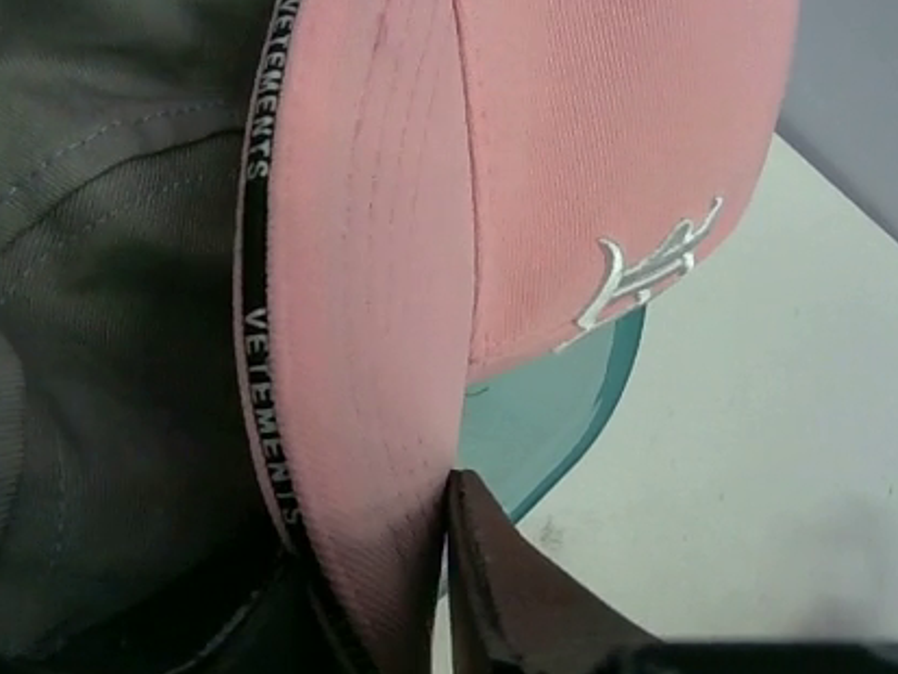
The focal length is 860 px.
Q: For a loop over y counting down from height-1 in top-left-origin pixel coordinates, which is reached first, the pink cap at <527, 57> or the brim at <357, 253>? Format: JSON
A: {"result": "the brim"}
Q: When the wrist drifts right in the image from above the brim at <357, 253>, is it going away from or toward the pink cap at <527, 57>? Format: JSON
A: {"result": "toward"}
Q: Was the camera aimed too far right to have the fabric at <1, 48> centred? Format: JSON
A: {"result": "yes"}
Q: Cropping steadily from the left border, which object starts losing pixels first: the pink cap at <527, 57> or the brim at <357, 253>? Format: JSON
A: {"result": "the brim"}
